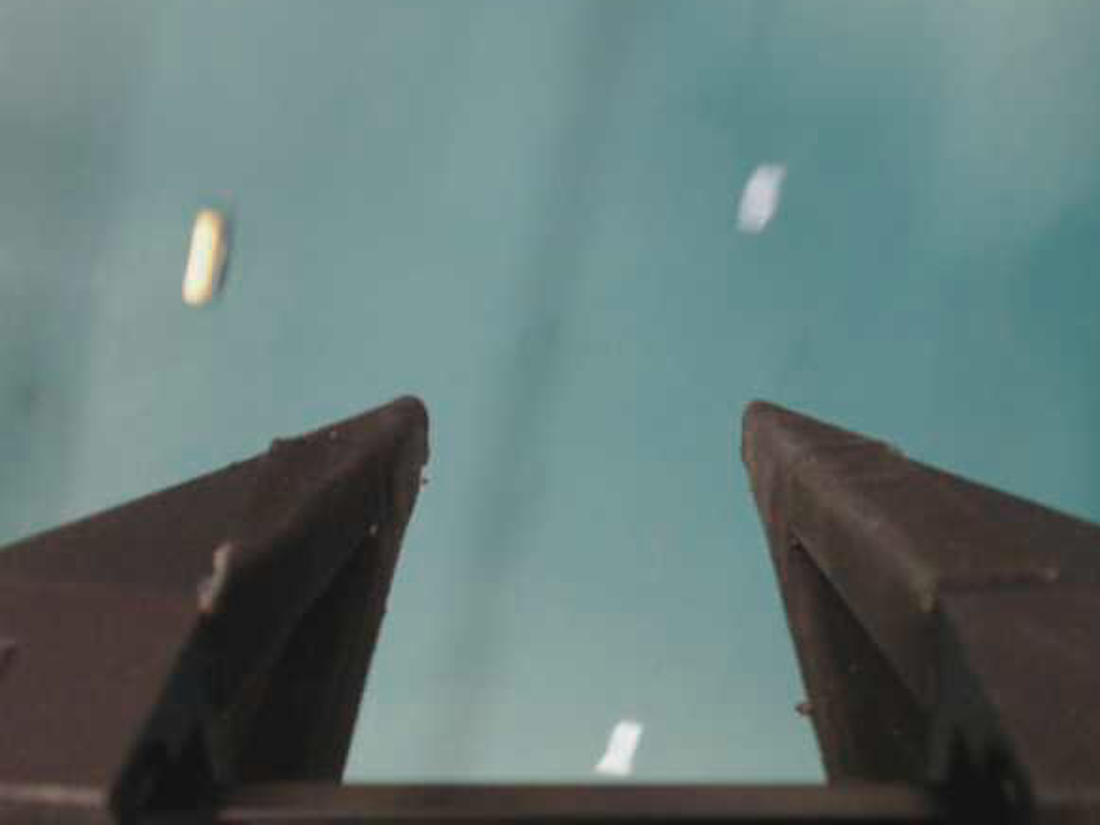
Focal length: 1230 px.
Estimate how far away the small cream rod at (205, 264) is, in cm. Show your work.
Physical size ≈ 3.3 cm
Endpoints: (200, 306), (214, 207)
Size in the image = √((214 − 200)² + (306 − 207)²) = 100 px
Depth = focal length × physical size / size in the image = 1230 × 3.3 / 100 = 40.6 cm
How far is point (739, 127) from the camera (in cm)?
43.5
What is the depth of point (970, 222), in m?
0.455
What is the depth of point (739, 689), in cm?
45.7
